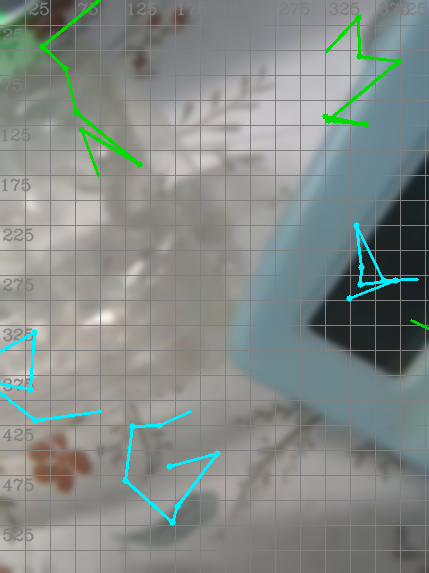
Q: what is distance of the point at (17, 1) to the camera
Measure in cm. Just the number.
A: 14.6
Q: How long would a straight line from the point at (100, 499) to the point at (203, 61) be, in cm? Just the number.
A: 11.9
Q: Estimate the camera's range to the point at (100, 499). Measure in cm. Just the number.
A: 11.8
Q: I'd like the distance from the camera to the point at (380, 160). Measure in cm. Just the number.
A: 6.9
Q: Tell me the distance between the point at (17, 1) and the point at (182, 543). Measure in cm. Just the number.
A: 16.3
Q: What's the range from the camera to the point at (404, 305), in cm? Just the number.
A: 7.4
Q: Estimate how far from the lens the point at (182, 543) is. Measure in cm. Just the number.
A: 11.1
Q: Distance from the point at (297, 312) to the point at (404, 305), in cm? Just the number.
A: 1.6
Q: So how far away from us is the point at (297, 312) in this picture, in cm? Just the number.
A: 7.1
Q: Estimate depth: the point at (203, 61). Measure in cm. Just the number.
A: 12.5
